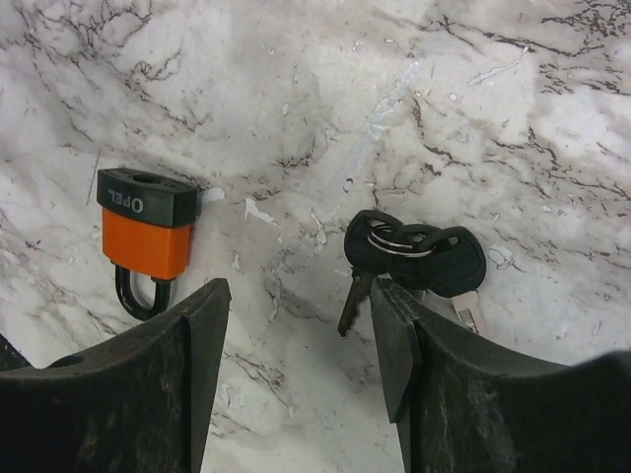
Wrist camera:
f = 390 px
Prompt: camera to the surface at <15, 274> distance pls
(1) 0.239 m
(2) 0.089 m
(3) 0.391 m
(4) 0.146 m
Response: (1) 0.239 m

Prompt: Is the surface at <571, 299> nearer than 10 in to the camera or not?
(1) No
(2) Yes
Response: (2) Yes

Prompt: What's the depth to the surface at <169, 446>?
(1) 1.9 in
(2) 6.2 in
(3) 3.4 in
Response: (3) 3.4 in

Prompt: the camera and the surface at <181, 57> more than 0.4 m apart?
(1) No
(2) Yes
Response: (1) No

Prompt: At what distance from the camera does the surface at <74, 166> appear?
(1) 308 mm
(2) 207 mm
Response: (2) 207 mm

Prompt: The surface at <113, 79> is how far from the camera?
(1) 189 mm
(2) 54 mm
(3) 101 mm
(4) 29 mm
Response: (1) 189 mm

